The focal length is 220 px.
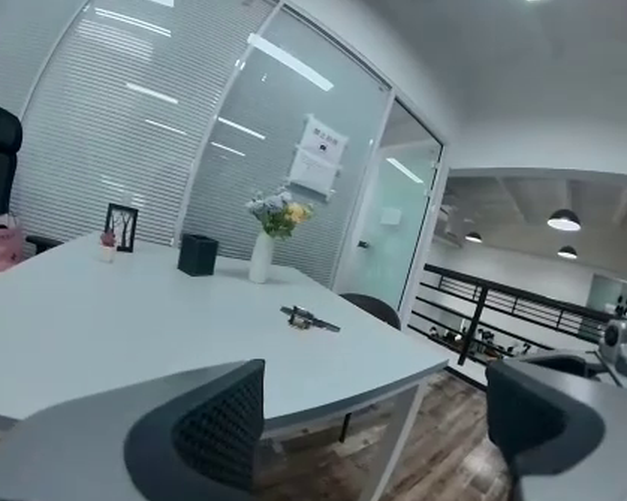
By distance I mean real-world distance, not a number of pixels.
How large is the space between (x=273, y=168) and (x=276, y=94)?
18.10 inches

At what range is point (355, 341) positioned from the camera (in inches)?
19.90

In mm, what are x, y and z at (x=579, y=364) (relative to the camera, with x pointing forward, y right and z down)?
(89, 209, 97)

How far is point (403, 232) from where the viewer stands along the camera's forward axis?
2120 mm

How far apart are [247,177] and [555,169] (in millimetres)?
2510

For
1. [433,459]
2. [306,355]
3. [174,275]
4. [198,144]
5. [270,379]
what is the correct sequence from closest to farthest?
[270,379]
[306,355]
[174,275]
[433,459]
[198,144]

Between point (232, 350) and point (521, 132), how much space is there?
2.827 m

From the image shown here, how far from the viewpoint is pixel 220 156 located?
1235 millimetres

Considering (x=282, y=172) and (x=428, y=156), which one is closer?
(x=282, y=172)

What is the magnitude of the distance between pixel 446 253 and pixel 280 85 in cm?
555.8

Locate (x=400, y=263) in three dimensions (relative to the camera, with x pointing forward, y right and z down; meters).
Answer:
(2.182, 0.876, 0.138)

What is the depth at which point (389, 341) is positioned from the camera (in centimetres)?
53.3

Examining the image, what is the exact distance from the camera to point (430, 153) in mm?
2074

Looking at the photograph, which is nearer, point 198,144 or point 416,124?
point 198,144

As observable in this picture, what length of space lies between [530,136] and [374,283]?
2205 millimetres

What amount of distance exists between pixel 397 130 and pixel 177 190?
176.5 cm

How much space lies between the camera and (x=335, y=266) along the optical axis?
1717 millimetres

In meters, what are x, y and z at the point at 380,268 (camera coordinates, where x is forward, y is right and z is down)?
(2.083, 0.634, 0.173)

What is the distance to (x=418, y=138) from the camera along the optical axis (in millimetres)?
1961

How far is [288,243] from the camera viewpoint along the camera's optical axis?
1514mm

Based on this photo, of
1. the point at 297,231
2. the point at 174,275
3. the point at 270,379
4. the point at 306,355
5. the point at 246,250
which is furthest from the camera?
the point at 297,231

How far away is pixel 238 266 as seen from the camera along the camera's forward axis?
1004 millimetres

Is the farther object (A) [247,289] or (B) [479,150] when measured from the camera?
(B) [479,150]
